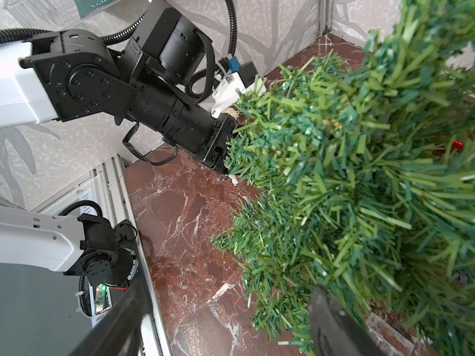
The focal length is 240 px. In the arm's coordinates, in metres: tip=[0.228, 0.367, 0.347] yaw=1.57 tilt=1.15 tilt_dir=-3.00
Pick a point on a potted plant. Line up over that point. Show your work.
Potted plant: at (355, 238)
Spot straight below the gripper: (277, 330)
Error right in the picture ~ 0.059 m
Error up in the picture ~ 0.028 m
Picture right, in the arm's axes = (cos(yaw), sin(yaw)) = (cos(1.57), sin(1.57)) = (0.001, 1.000)
Picture up, in the arm's axes = (-sin(yaw), cos(yaw)) = (-1.000, 0.001)
Move = error right * picture right + error up * picture up = 0.059 * (0.001, 1.000) + 0.028 * (-1.000, 0.001) = (-0.028, 0.059) m
Target = tip + move = (0.228, 0.367) + (-0.028, 0.059) = (0.200, 0.426) m
Distance to move = sqrt((-0.028)**2 + 0.059**2) = 0.065 m
Lined up before moving (within 0.02 m)? 0.065 >= 0.02, so no
